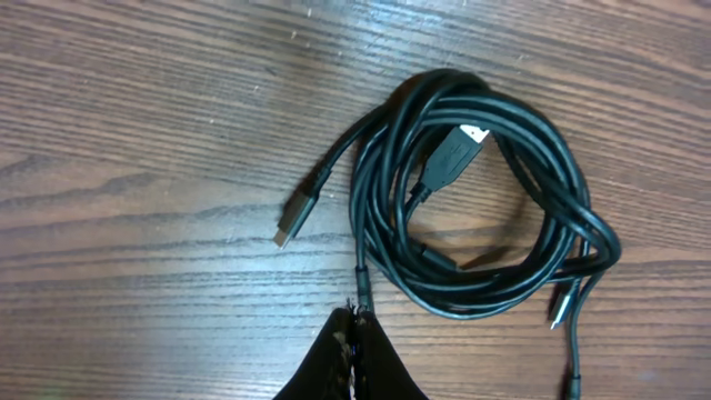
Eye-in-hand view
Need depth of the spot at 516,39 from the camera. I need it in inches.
about 6 inches
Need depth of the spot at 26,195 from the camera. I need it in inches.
about 6 inches
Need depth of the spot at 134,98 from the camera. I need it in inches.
about 6 inches
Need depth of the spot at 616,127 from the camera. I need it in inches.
about 7 inches
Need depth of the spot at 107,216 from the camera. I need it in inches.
about 7 inches
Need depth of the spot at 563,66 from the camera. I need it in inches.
about 6 inches
